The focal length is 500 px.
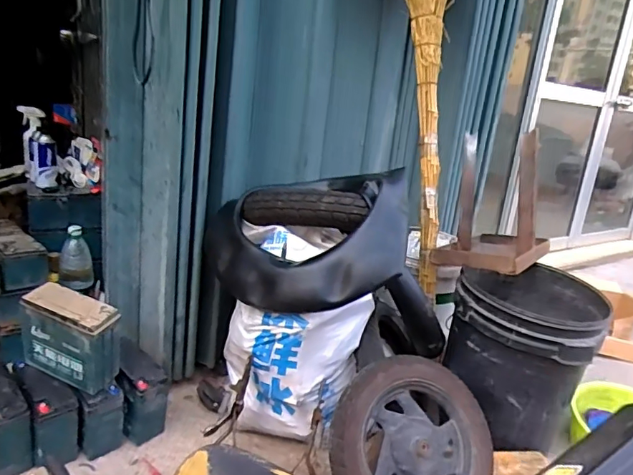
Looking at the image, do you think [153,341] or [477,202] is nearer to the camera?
[153,341]

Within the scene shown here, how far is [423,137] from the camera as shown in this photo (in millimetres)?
1385

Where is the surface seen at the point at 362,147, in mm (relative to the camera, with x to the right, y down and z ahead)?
(150, -291, 1610)

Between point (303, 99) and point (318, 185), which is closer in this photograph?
point (318, 185)

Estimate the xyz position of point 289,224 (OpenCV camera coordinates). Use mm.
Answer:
(-58, -29, 1069)

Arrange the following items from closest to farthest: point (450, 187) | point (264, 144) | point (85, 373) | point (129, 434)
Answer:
point (85, 373)
point (129, 434)
point (264, 144)
point (450, 187)

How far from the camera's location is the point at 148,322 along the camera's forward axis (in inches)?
49.31

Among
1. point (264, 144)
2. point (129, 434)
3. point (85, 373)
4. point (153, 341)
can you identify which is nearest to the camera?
point (85, 373)

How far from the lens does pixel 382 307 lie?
133.6cm

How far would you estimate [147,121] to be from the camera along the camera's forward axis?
4.008ft

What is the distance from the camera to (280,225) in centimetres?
108.5

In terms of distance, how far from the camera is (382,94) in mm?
1612

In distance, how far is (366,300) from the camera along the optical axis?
44.53 inches

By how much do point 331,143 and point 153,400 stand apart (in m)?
0.88

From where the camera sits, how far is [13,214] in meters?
2.10

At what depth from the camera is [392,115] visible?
166.2 cm

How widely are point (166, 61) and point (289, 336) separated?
684mm

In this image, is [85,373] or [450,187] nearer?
[85,373]

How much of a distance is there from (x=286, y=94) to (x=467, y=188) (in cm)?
58.3

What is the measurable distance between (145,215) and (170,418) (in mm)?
494

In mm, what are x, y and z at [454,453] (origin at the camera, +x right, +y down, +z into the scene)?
(293, 460, 1054)

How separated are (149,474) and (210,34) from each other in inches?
38.61

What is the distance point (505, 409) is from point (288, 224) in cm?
66.6
